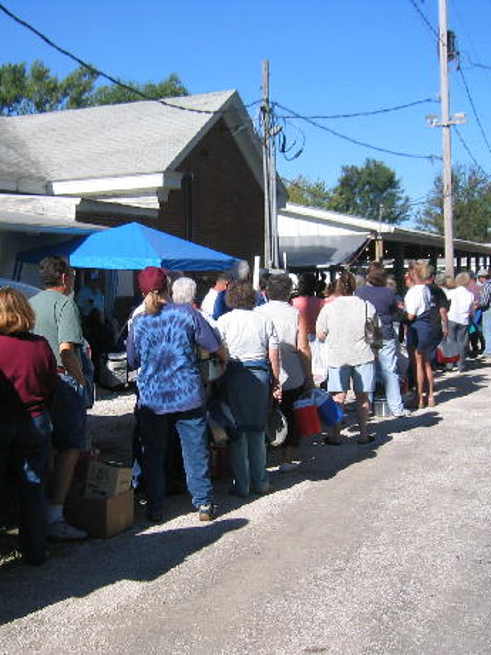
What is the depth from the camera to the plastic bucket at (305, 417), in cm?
860.2
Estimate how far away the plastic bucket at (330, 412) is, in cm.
929.7
